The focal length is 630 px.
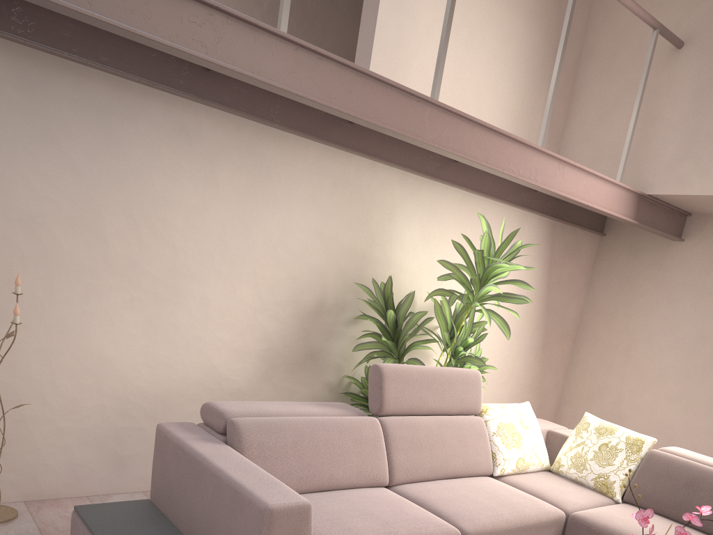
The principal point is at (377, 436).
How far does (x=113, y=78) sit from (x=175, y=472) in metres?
1.81

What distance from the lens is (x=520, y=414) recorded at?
3.79 metres

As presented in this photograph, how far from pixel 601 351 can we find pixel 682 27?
2.35 meters

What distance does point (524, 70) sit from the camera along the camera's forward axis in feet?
14.7

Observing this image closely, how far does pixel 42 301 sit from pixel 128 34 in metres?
1.26

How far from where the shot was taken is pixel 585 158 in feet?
15.7

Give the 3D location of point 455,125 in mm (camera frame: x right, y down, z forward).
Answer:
(398, -1591, 3228)

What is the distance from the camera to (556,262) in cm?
517

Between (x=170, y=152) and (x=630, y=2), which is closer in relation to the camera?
(x=170, y=152)

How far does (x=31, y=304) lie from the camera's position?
291 cm

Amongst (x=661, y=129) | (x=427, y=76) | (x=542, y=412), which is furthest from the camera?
(x=542, y=412)

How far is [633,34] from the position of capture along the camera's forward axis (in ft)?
14.6

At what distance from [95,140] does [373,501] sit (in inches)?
81.5

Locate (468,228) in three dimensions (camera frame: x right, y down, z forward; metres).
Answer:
(0.64, -1.47, 4.45)

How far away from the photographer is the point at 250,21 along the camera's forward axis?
243 cm

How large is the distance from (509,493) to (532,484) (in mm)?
310

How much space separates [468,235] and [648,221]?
132 centimetres

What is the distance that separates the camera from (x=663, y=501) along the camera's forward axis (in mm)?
3397

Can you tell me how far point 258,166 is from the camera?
3.38 metres

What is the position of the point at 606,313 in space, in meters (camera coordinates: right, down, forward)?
(1.96, -1.05, 5.41)

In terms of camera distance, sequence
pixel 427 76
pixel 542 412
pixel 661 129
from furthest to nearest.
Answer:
1. pixel 542 412
2. pixel 661 129
3. pixel 427 76

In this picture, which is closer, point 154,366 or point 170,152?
point 170,152

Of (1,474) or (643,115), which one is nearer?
(1,474)
